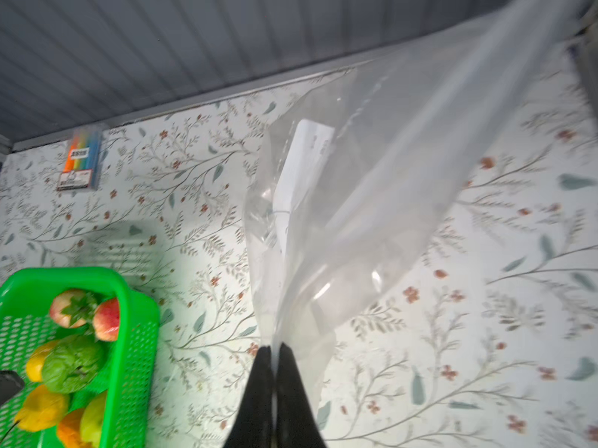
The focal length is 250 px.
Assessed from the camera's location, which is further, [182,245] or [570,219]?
[182,245]

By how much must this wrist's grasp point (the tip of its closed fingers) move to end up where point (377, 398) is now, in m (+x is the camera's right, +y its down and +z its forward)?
(0.096, 0.133, 0.199)

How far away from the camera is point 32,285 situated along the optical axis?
0.35 m

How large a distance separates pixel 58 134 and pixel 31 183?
0.12 metres

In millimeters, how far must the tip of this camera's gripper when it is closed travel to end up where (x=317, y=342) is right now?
241

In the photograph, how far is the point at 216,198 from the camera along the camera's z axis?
40.2cm

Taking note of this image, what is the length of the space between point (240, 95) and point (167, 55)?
136mm

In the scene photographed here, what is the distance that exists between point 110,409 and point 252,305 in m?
0.18

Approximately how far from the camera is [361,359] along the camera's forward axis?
0.31 metres

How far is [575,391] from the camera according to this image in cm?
26.4

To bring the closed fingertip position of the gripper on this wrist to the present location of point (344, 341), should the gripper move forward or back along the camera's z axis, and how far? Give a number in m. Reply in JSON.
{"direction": "forward", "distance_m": 0.219}

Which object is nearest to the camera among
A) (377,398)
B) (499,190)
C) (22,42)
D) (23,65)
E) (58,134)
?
(377,398)

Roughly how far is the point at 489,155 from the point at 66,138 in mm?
813

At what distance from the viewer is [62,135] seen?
0.55 meters

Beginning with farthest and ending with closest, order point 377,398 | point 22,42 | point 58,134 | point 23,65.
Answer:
point 58,134
point 23,65
point 22,42
point 377,398

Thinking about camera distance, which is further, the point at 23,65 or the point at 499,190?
the point at 23,65

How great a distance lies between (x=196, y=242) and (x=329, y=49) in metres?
0.37

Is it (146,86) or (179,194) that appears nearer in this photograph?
(179,194)

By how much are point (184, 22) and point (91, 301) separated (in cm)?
42.9

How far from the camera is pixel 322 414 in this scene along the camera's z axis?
11.86 inches

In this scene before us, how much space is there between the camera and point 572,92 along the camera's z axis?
323 millimetres

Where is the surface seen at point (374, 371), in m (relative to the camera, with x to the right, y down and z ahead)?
(0.084, 0.158, 0.301)

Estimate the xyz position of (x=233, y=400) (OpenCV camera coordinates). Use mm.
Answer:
(-86, 214, 326)

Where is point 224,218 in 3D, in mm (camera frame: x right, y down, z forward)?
(-120, -8, 390)

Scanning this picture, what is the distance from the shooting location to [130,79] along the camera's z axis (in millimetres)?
446

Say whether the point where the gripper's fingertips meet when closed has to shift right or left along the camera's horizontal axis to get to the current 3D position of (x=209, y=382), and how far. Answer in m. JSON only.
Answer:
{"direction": "left", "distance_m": 0.113}

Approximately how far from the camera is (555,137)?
0.32 m
